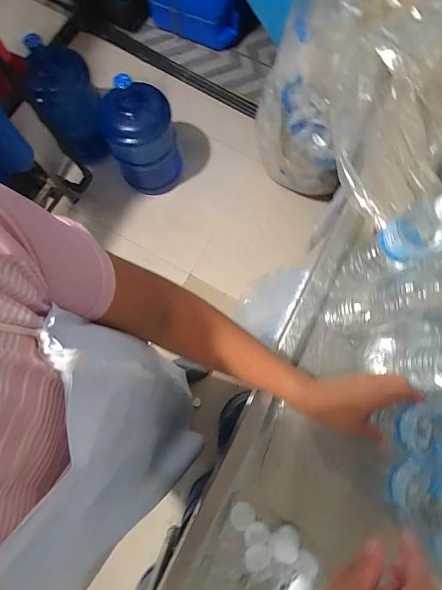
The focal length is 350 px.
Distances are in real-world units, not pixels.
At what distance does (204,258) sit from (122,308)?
4.857 ft

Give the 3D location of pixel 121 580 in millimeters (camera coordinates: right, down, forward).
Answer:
(-346, 991, 1225)

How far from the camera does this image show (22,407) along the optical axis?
0.226 m

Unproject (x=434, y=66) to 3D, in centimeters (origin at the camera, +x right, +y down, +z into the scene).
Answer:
(31.1, -33.2, 51.4)

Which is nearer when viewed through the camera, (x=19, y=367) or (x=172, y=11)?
(x=19, y=367)

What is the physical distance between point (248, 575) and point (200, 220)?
1599 millimetres

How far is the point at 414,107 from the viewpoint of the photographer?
56.0 cm

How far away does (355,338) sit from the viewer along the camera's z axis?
53.2 cm

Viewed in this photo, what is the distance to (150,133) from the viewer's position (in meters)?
1.176

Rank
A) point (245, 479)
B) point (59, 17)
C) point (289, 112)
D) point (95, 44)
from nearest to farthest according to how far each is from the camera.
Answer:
point (245, 479)
point (289, 112)
point (95, 44)
point (59, 17)

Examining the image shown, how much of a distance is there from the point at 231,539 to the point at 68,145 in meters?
1.468

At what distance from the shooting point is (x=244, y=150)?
5.581 ft

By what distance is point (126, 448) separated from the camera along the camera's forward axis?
343 millimetres

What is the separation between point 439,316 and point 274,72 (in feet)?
3.072

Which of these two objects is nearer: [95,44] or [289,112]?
[289,112]

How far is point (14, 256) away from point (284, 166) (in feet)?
3.978

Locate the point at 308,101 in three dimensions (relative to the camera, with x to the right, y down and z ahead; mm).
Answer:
(269, -596, 1085)

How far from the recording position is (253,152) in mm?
1691

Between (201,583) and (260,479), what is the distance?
15.1cm

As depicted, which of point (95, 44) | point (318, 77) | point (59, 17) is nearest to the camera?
point (318, 77)

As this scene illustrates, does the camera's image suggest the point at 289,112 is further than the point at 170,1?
No

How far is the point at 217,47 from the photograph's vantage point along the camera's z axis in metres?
1.788

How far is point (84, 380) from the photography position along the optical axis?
0.252m
